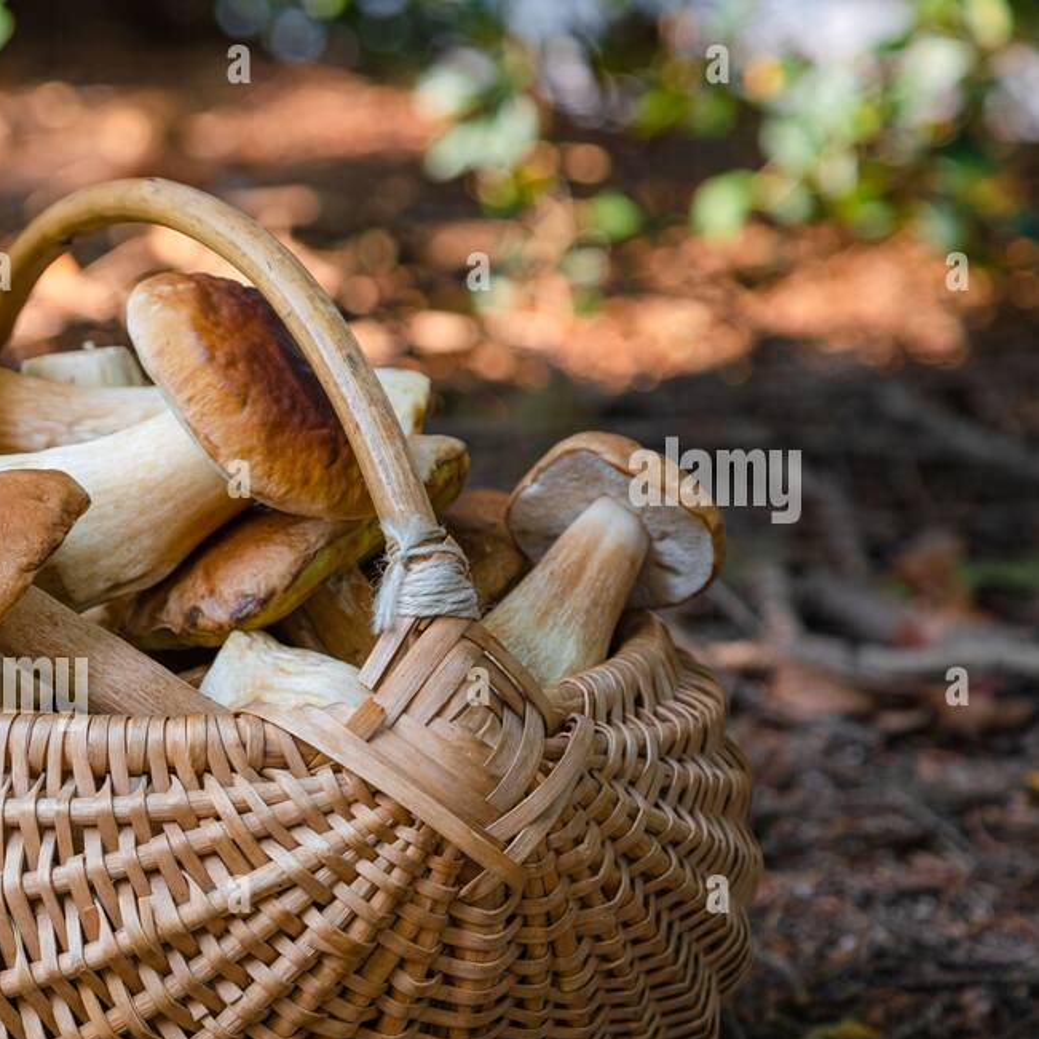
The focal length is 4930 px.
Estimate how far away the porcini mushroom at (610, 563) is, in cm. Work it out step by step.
Endpoints: (486, 631), (698, 480)
True size ≈ 7.3 cm
Apparent size = sqrt((698 - 486)^2 + (631 - 480)^2) = 260 px
Distance = focal length * true size / apparent size = 4930 * 7.3 / 260 = 138.4 cm
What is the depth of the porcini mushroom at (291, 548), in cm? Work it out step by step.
Endpoints: (148, 646), (452, 437)
True size ≈ 10.1 cm
Apparent size = sqrt((452 - 148)^2 + (646 - 437)^2) = 369 px
Distance = focal length * true size / apparent size = 4930 * 10.1 / 369 = 134.9 cm
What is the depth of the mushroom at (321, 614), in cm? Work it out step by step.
Endpoints: (354, 567), (353, 666)
True size ≈ 2.8 cm
Apparent size = sqrt((354 - 353)^2 + (666 - 567)^2) = 99 px
Distance = focal length * true size / apparent size = 4930 * 2.8 / 99 = 139.4 cm
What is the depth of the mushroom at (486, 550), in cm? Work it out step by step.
Endpoints: (463, 492), (508, 593)
True size ≈ 3.2 cm
Apparent size = sqrt((508 - 463)^2 + (593 - 492)^2) = 111 px
Distance = focal length * true size / apparent size = 4930 * 3.2 / 111 = 142.1 cm
